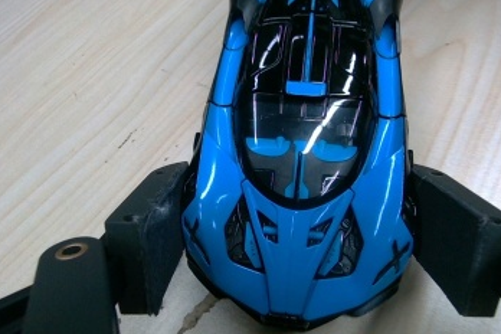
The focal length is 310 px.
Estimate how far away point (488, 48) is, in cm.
13.6
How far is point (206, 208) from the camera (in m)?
0.079
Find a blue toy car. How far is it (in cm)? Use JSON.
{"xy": [298, 238], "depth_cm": 7.4}
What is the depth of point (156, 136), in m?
0.147
